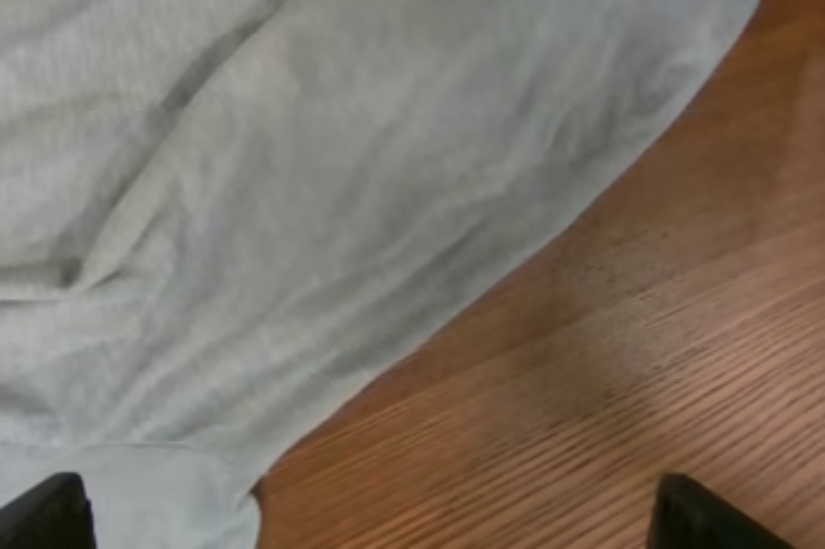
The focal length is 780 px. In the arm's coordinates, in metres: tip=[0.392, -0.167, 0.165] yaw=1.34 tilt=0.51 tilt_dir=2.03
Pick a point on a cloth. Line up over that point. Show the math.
Cloth: at (123, 92)
Spot straight below the gripper: (160, 268)
Error right in the picture ≈ -0.010 m
Error up in the picture ≈ 0.057 m
Picture right, in the arm's axes = (cos(yaw), sin(yaw)) = (cos(1.34), sin(1.34)) = (0.229, 0.973)
Picture up, in the arm's axes = (-sin(yaw), cos(yaw)) = (-0.973, 0.229)
Move = error right × picture right + error up × picture up = -0.010 × (0.229, 0.973) + 0.057 × (-0.973, 0.229) = (-0.058, 0.003) m
Goal = tip + move = (0.392, -0.167) + (-0.058, 0.003) = (0.334, -0.164) m
Length of the move = √((-0.058)² + 0.003²) = 0.058 m
Already lined up (within 0.02 m)? 0.058 ≥ 0.02, so no
